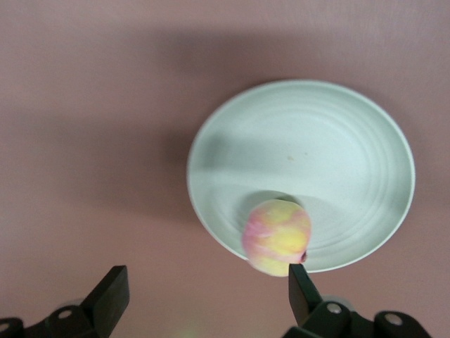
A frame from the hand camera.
The approach-axis offset between the TCP and the plate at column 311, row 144 is 0.11 meters.
The side-to-side move that centers the gripper on the plate is 0.10 meters to the right.
In the wrist camera image, pointing straight at the plate requires the gripper to move up.
